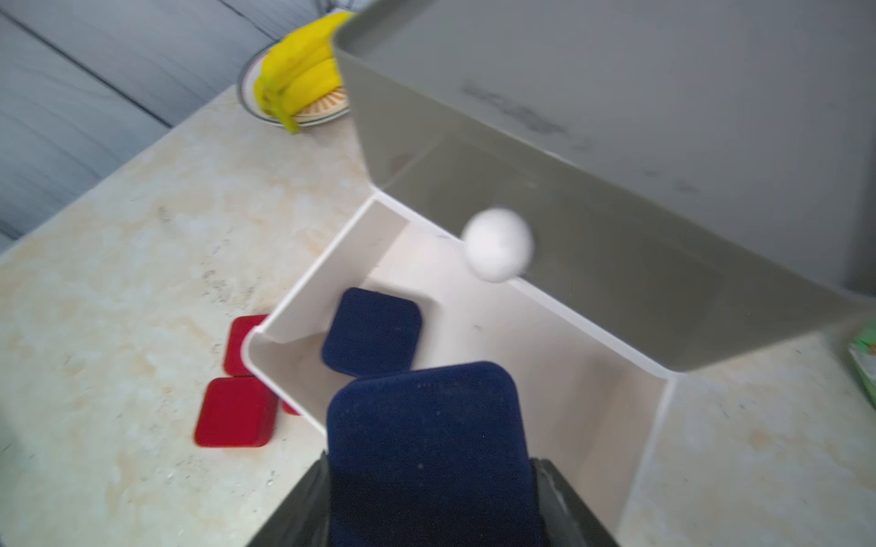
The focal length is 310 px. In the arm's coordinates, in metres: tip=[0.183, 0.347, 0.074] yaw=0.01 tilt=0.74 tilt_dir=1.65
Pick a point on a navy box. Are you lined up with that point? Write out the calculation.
Navy box: at (427, 426)
Going straight down, the gripper lands at: (434, 465)
Error right in the picture ≈ -0.002 m
Error up in the picture ≈ 0.011 m
Picture right, in the arm's axes = (cos(yaw), sin(yaw)) = (cos(0.01), sin(0.01)) = (1.000, 0.010)
Picture up, in the arm's axes = (-sin(yaw), cos(yaw)) = (-0.010, 1.000)
Move = error right * picture right + error up * picture up = -0.002 * (1.000, 0.010) + 0.011 * (-0.010, 1.000) = (-0.002, 0.011) m
Goal = tip + move = (0.183, 0.347) + (-0.002, 0.011) = (0.181, 0.358) m
Distance to move = sqrt((-0.002)^2 + 0.011^2) = 0.011 m
Lined up (within 0.02 m)? 0.011 < 0.02, so yes
